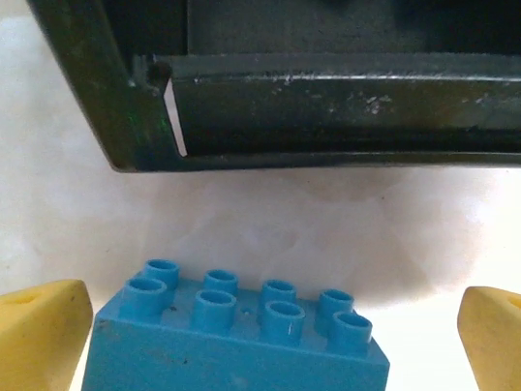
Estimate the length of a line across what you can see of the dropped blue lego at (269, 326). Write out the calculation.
Physical size ≈ 5.9 cm
Opposite edges: (94, 326), (371, 326)
Apparent size = 371 − 94 = 277 px
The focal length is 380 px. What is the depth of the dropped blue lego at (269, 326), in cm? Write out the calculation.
Depth = focal length × physical size / apparent size = 380 × 5.9 / 277 = 8.1 cm
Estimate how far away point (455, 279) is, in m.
0.113
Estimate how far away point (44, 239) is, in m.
0.107
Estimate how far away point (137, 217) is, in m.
0.108
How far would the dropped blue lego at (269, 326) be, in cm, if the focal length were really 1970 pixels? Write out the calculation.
Depth = focal length × physical size / apparent size = 1970 × 5.9 / 277 = 42.0 cm
